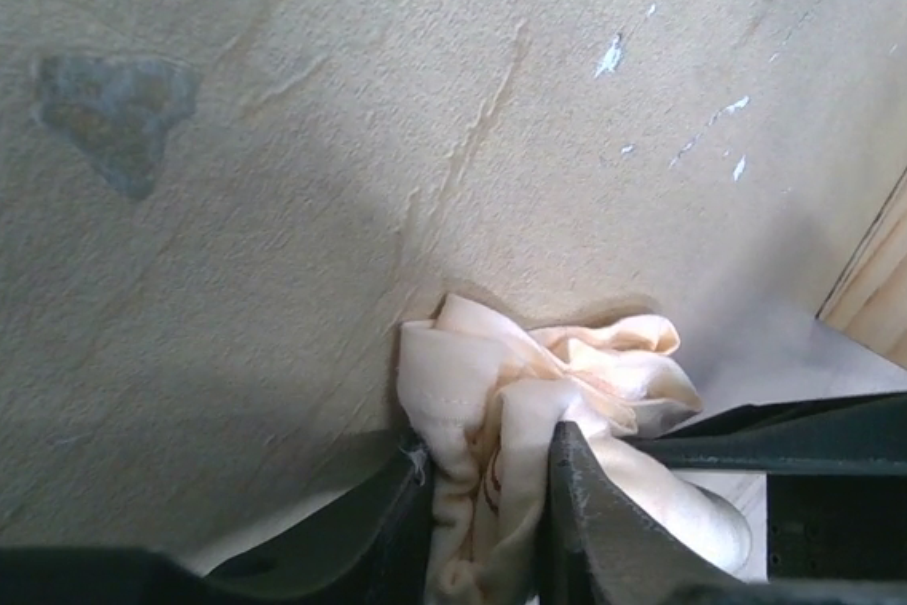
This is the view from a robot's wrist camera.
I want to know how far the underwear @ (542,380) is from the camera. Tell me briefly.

Measured from the camera, the underwear @ (542,380) is 0.147 m away.

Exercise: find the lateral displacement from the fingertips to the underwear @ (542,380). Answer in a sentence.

The sideways correction needed to align the end effector with the underwear @ (542,380) is 0.008 m to the right.

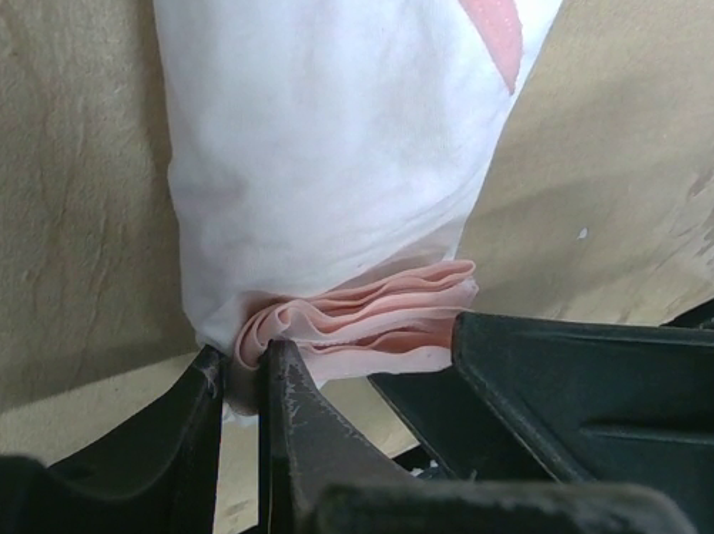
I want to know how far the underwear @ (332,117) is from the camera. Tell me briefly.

Measured from the camera, the underwear @ (332,117) is 0.118 m away.

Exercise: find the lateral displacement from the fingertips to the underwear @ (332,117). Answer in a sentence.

The sideways correction needed to align the end effector with the underwear @ (332,117) is 0.016 m to the right.

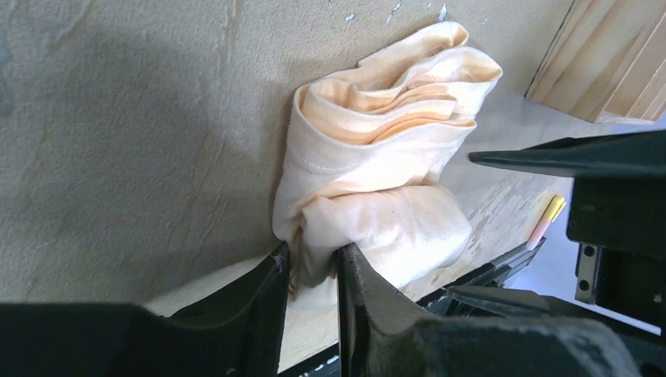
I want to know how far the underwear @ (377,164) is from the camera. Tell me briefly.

Measured from the camera, the underwear @ (377,164) is 0.142 m away.

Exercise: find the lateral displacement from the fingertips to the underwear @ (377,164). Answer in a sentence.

The sideways correction needed to align the end effector with the underwear @ (377,164) is 0.024 m to the right.

